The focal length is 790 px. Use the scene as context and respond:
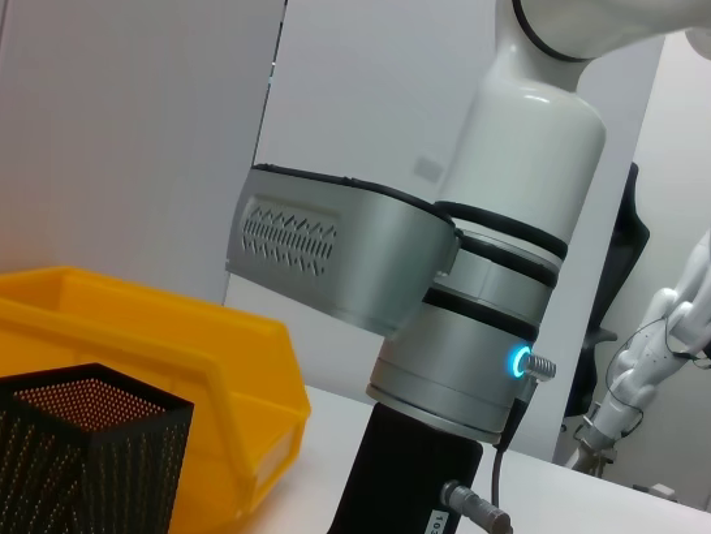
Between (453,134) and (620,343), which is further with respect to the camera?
(620,343)

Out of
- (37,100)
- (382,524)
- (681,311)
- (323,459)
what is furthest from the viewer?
(681,311)

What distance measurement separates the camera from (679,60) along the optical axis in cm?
244.5

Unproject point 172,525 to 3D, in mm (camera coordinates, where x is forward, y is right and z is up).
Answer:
(486, -111, -157)

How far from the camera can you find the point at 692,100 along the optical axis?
8.012ft

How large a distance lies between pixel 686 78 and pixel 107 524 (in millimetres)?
2460

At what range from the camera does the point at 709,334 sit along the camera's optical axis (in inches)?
69.98

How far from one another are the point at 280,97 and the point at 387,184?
6.08 inches

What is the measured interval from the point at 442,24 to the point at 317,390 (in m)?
0.42

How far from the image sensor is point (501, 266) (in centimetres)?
33.2

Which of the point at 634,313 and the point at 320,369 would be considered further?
the point at 634,313

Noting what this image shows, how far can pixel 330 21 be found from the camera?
0.87 meters

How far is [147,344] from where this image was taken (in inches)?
18.29

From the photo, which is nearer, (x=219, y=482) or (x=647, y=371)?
(x=219, y=482)

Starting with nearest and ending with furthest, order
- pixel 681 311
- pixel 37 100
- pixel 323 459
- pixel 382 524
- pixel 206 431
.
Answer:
pixel 382 524 < pixel 206 431 < pixel 37 100 < pixel 323 459 < pixel 681 311

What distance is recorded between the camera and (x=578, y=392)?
2425mm

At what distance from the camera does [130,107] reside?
660 millimetres

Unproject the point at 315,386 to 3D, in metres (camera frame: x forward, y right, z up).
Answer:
(0.903, -0.045, -0.136)

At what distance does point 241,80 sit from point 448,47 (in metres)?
0.22

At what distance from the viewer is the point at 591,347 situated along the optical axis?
7.496 feet

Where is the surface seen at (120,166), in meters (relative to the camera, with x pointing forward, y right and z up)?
(0.667, -0.196, 0.084)

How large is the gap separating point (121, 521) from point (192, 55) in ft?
1.54

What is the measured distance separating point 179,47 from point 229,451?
0.39 metres
